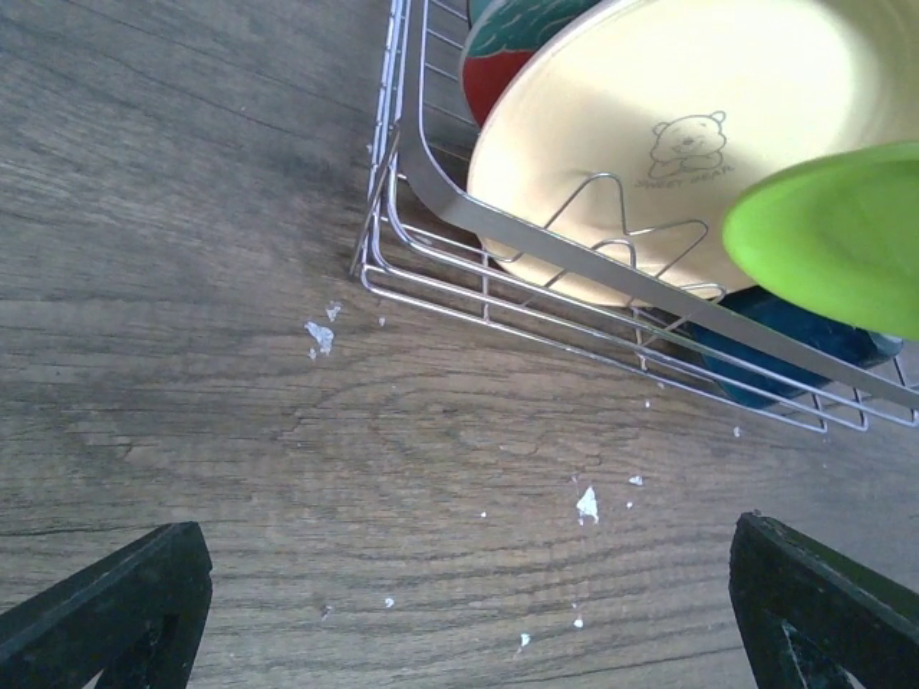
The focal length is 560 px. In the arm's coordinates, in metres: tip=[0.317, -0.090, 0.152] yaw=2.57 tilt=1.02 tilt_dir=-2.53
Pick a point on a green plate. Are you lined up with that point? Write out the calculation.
Green plate: at (824, 233)
Spot straight below the gripper: (266, 598)
Error right in the image: about 0.145 m
Error up in the image: about 0.118 m
Image right, in the arm's axes = (cos(yaw), sin(yaw)) = (cos(2.57), sin(2.57)) = (-0.841, 0.541)
Image up, in the arm's axes = (-sin(yaw), cos(yaw)) = (-0.541, -0.841)
Move = error right * image right + error up * image up = 0.145 * (-0.841, 0.541) + 0.118 * (-0.541, -0.841) = (-0.186, -0.021) m
New position = tip + move = (0.317, -0.090) + (-0.186, -0.021) = (0.131, -0.111) m
Distance to move = sqrt((-0.186)^2 + (-0.021)^2) = 0.187 m
Lined up (within 0.02 m)? 0.187 >= 0.02, so no
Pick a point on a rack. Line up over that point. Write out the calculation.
Rack: at (422, 226)
Spot straight below the gripper: (266, 598)
Error right in the image: about 0.054 m
Error up in the image: about 0.189 m
Image right, in the arm's axes = (cos(yaw), sin(yaw)) = (cos(2.57), sin(2.57)) = (-0.841, 0.541)
Image up, in the arm's axes = (-sin(yaw), cos(yaw)) = (-0.541, -0.841)
Move = error right * image right + error up * image up = 0.054 * (-0.841, 0.541) + 0.189 * (-0.541, -0.841) = (-0.148, -0.130) m
New position = tip + move = (0.317, -0.090) + (-0.148, -0.130) = (0.169, -0.220) m
Distance to move = sqrt((-0.148)^2 + (-0.130)^2) = 0.197 m
Lined up already (within 0.02 m)? 0.197 >= 0.02, so no
